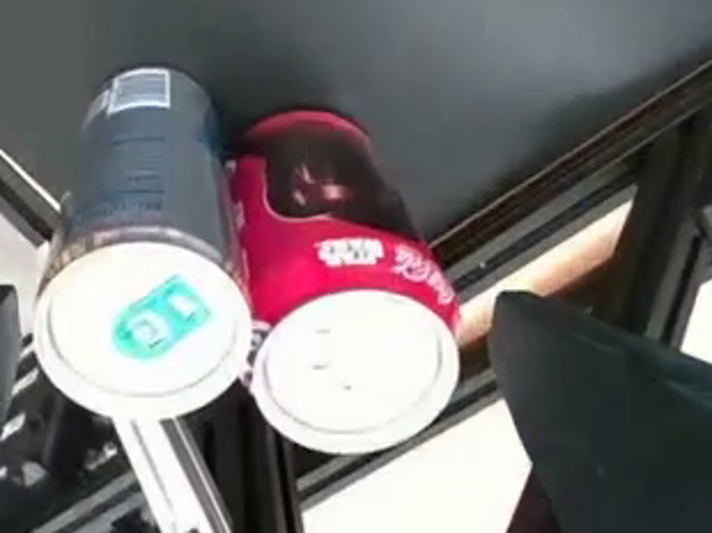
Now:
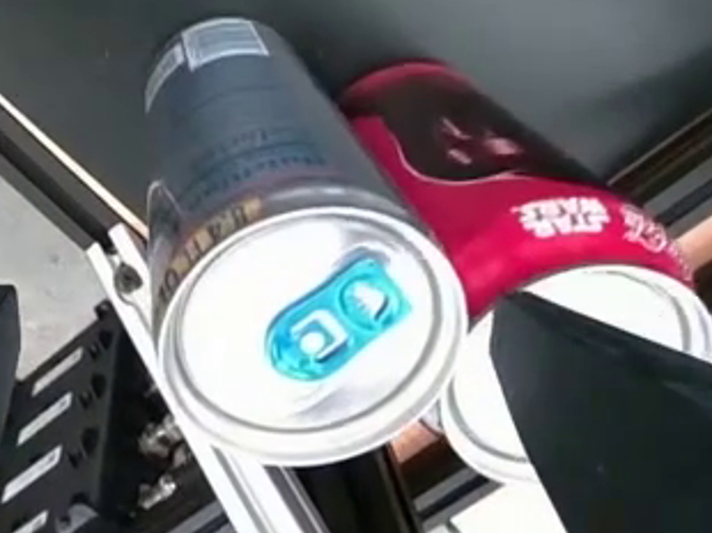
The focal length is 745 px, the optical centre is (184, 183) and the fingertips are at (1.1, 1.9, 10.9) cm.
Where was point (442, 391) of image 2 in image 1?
[242, 376]
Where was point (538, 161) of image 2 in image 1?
[356, 206]
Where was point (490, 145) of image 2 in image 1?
[324, 190]
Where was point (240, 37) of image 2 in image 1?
[154, 90]
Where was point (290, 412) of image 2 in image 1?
[130, 381]
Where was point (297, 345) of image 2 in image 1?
[133, 334]
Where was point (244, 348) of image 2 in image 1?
[97, 331]
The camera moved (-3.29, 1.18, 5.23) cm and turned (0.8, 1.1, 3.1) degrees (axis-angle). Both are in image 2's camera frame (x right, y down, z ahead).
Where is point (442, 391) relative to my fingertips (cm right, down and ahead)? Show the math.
Match in image 1: (242, 376)
Lens distortion: small
With the camera's turn undone = (242, 376) rotated by (-0.8, -1.1, -3.1) degrees = (238, 384)
Parallax in x = 238 - 442 = -204 px
Pixels from centre = 238 - 184 = 54 px
Depth = (focal length × move right - pixels from centre × move ahead) / parallax = (745 × (-3.29) - 54 × 5.23) / (-204) = (-2451.05 - 282.42) / (-204) = -2733.47 / (-204) = 13.4 cm
Right of the camera = (x - centre x) × depth / focal length = (442 - 184) × 13.4 / 745 = 4.6 cm
Down from the camera = (y - centre y) × depth / focal length = (391 - 183) × 13.4 / 745 = 3.7 cm
Offset = (right, down, depth) - fingertips = (4.6, 3.7, 13.4) - (1.1, 1.9, 10.9) = (3.5, 1.8, 2.5) cm
Would the fingertips close on that exact spot? no
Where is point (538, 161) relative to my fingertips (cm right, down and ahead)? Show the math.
Match in image 1: (356, 206)
Lens distortion: small
With the camera's turn undone = (356, 206) rotated by (-0.8, -1.1, -3.1) degrees = (342, 207)
Parallax in x = 342 - 538 = -196 px
Pixels from centre = 342 - 184 = 158 px
Depth = (focal length × move right - pixels from centre × move ahead) / parallax = (745 × (-3.29) - 158 × 5.23) / (-196) = (-2451.05 - 826.34) / (-196) = -3277.39 / (-196) = 16.7 cm
Right of the camera = (x - centre x) × depth / focal length = (538 - 184) × 16.7 / 745 = 7.9 cm
Down from the camera = (y - centre y) × depth / focal length = (161 - 183) × 16.7 / 745 = -0.5 cm
Offset = (right, down, depth) - fingertips = (7.9, -0.5, 16.7) - (1.1, 1.9, 10.9) = (6.8, -2.4, 5.8) cm
Would the fingertips close on that exact spot? no
